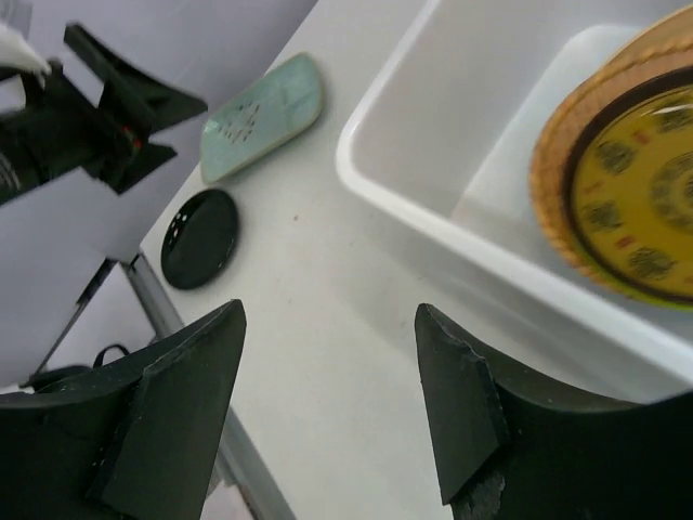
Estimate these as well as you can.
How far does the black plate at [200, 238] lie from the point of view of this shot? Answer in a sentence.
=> Looking through the camera, the black plate at [200, 238] is about 59.5 cm away.
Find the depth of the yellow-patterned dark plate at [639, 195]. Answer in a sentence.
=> Relative to the camera, the yellow-patterned dark plate at [639, 195] sits at a depth of 26.2 cm.
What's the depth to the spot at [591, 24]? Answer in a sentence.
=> From where the picture was taken, the spot at [591, 24] is about 36.2 cm away.
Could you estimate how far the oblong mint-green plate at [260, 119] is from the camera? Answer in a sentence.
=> The z-distance from the camera to the oblong mint-green plate at [260, 119] is 61.3 cm.
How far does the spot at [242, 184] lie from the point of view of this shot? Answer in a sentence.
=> Along the camera's viewing axis, the spot at [242, 184] is 59.7 cm out.
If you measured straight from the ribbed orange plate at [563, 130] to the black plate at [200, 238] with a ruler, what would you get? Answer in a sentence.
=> The black plate at [200, 238] lies at a distance from the ribbed orange plate at [563, 130] of about 47.0 cm.
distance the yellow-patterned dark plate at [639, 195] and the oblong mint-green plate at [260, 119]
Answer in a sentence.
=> Going straight from the yellow-patterned dark plate at [639, 195] to the oblong mint-green plate at [260, 119] covers 49.7 cm.
